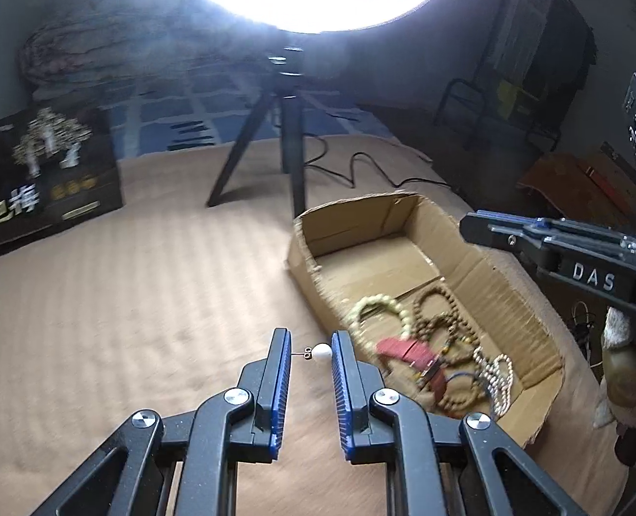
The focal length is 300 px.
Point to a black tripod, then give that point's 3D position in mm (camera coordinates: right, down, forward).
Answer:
[294,148], at (-23, -110, 290)

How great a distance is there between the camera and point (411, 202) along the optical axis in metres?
0.331

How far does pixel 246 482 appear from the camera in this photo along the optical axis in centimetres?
16.3

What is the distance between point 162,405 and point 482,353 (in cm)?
28.2

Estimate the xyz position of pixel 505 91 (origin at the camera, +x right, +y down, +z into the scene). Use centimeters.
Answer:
(126.6, -111.5, 151.4)

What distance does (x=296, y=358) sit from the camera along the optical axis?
0.238 m

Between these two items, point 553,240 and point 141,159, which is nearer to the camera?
point 553,240

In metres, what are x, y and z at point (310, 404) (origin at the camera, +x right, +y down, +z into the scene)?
(-0.005, 0.113, 0.214)

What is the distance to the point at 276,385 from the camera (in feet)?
0.269

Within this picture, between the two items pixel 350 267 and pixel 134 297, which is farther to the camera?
pixel 350 267

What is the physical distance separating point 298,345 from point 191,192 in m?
0.233

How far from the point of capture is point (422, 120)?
5.645 ft

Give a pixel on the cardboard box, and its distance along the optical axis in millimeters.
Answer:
(500, 291), 269 millimeters

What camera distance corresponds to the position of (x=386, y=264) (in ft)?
1.050

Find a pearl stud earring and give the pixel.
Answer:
(320, 351)

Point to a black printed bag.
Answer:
(33,173)

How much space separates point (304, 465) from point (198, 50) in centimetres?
104.6

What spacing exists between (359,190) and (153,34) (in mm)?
818

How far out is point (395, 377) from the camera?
0.755ft

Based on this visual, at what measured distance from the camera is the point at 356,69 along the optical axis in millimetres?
1488

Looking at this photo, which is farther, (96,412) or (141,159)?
(141,159)
